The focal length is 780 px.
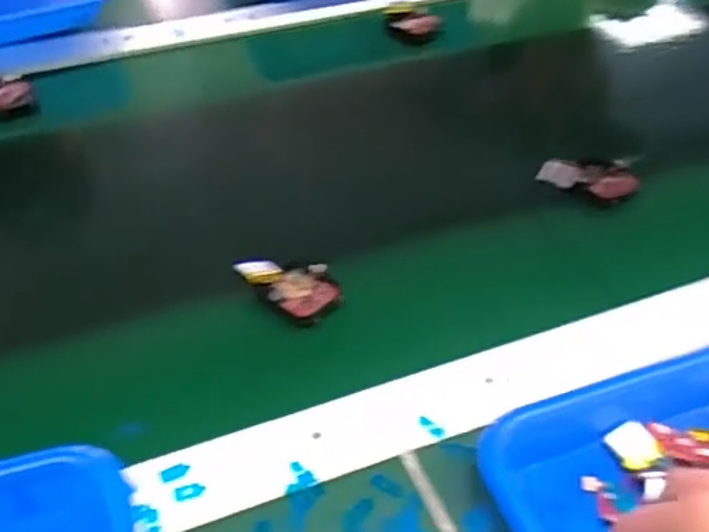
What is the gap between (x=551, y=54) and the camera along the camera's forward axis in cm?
107.3

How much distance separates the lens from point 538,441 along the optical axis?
37.5 cm

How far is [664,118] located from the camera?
136.0cm

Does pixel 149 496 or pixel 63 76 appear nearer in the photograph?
pixel 149 496

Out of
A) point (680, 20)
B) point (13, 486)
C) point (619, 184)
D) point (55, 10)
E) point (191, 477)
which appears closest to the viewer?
point (13, 486)

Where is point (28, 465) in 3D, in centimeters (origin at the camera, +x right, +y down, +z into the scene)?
(-14.1, 8.6, 33.5)

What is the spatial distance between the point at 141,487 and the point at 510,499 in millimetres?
169

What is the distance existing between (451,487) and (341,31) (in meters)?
0.457

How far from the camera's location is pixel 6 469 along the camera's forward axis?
1.102 feet

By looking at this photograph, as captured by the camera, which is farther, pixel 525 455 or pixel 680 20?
pixel 680 20

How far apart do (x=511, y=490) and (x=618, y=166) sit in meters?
0.281

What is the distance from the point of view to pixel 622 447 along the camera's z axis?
15.18 inches

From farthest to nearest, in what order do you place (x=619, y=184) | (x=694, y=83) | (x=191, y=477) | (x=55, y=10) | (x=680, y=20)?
(x=680, y=20)
(x=694, y=83)
(x=55, y=10)
(x=619, y=184)
(x=191, y=477)

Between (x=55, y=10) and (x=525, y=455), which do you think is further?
(x=55, y=10)

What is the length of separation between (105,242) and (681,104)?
3.562 feet

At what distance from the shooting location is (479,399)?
411 mm

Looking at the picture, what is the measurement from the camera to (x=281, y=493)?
1.206ft

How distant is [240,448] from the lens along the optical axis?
0.385 metres

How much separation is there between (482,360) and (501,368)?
1.2 centimetres

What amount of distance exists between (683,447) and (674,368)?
0.043 meters

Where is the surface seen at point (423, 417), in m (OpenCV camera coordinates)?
(0.035, 0.077, 0.402)

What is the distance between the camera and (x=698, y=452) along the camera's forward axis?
1.236ft

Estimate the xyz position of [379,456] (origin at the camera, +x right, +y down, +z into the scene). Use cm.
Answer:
(1.2, 9.4, 38.8)
